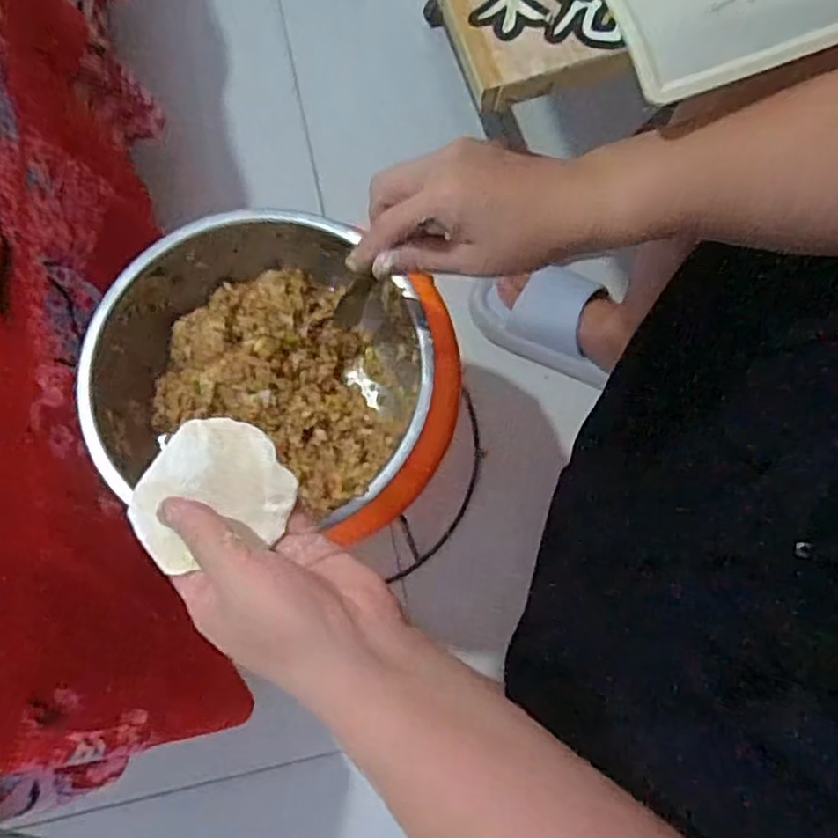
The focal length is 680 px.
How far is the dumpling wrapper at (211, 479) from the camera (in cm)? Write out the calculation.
Edge pixels: (130, 498), (297, 498)
Physical size: about 8.0 cm
Size in pixels = 297 - 130 = 167 px
Depth = focal length * physical size / size in pixels = 680 * 8.0 / 167 = 32.6 cm
